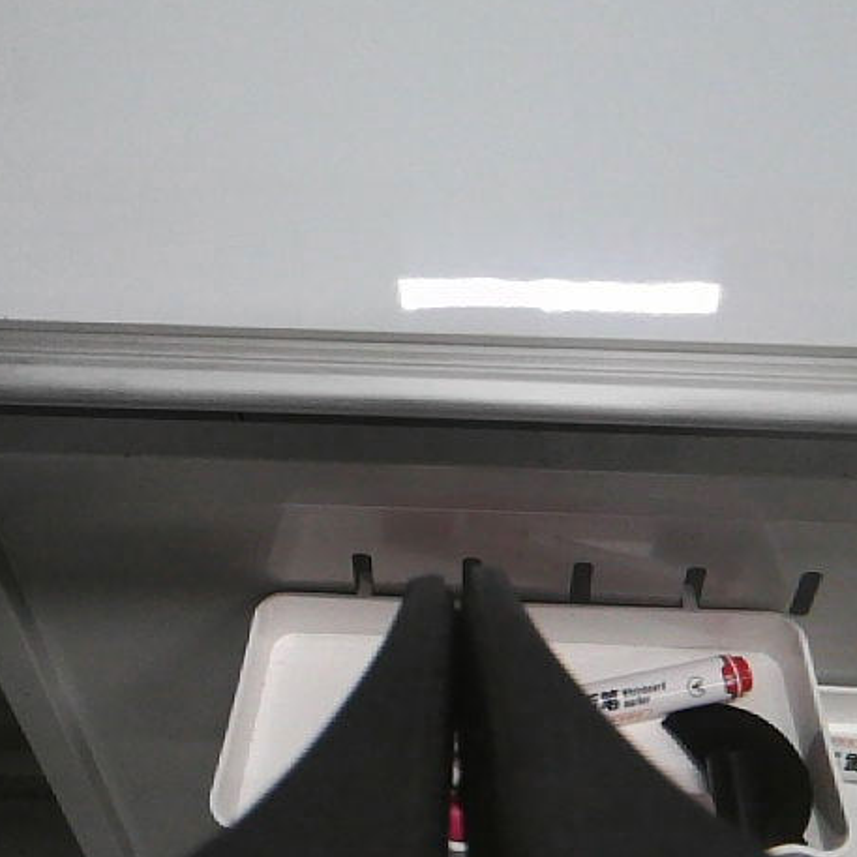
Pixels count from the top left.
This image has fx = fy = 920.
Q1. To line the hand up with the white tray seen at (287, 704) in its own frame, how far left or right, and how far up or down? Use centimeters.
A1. Left: 6 centimeters / down: 15 centimeters.

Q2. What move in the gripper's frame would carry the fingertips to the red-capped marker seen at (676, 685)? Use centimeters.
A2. Right: 8 centimeters / down: 14 centimeters / forward: 17 centimeters.

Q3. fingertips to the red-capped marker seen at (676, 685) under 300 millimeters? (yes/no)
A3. Yes.

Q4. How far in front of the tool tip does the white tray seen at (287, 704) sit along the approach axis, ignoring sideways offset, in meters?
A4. ~0.17 meters.

